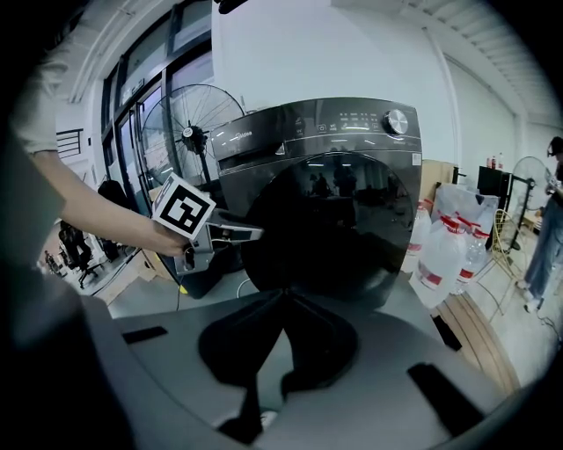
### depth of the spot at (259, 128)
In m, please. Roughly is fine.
Roughly 0.28m

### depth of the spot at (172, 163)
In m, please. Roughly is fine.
Roughly 1.39m

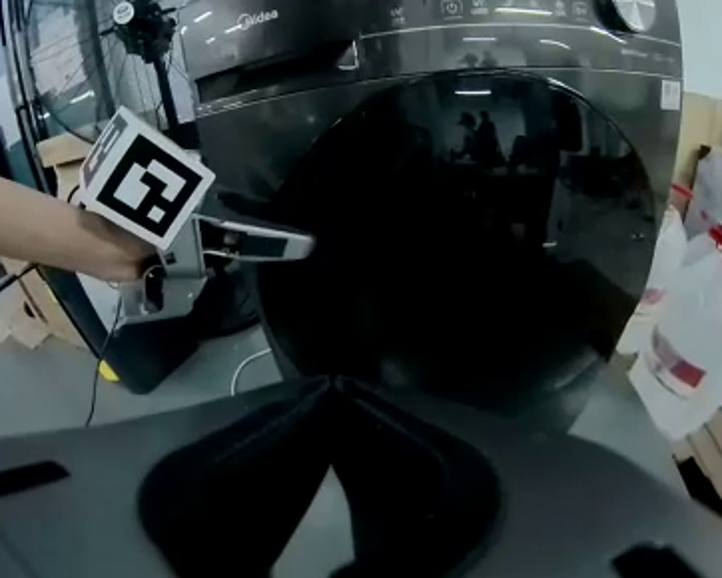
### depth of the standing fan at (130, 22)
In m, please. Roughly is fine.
Roughly 0.51m

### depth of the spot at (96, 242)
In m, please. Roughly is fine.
Roughly 0.18m

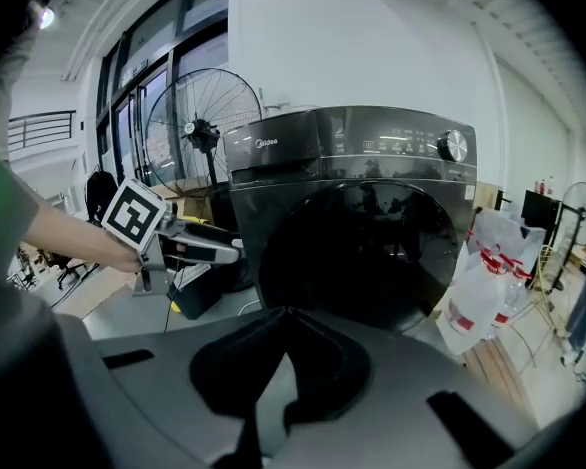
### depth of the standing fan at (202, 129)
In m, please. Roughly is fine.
Roughly 0.70m

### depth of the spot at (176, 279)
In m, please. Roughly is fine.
Roughly 0.66m

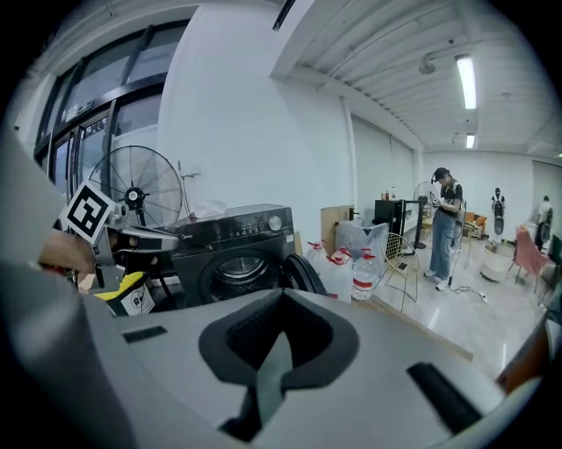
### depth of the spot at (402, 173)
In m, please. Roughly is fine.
Roughly 2.82m

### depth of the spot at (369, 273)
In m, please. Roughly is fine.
Roughly 1.15m

